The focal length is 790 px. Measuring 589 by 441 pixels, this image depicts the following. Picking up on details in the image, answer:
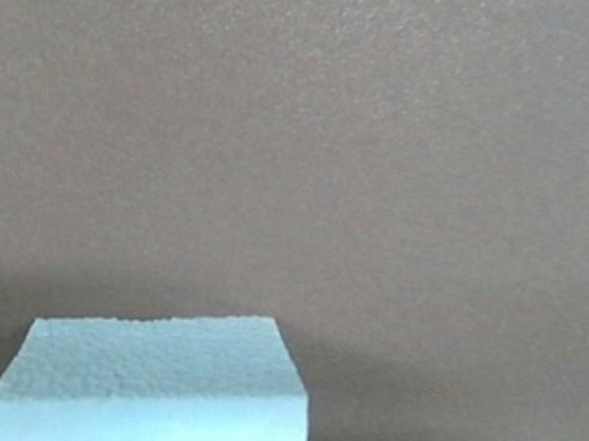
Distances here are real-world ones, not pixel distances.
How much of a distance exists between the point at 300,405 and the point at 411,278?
71mm

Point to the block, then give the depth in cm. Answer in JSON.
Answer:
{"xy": [144, 397], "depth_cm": 14.3}

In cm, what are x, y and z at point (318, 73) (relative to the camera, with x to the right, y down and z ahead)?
(0.6, -3.7, 19.8)

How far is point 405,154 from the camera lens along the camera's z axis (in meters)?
0.205

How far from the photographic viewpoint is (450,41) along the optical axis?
20.3 centimetres

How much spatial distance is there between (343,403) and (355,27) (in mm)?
97

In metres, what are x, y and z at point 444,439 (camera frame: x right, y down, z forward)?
(0.039, 0.059, 0.216)

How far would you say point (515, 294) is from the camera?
214 mm

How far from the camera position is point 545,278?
0.215 metres

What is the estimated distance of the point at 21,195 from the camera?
0.616 ft

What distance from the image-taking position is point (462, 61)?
0.671 feet

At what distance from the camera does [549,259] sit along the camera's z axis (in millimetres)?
215

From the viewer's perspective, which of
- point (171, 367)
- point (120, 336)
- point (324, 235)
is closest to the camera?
point (171, 367)

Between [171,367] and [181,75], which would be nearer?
[171,367]

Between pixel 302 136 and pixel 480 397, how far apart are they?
8.4 centimetres

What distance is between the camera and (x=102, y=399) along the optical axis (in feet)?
0.463

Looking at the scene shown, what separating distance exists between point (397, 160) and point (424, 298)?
0.120 feet

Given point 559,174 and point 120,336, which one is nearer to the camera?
point 120,336
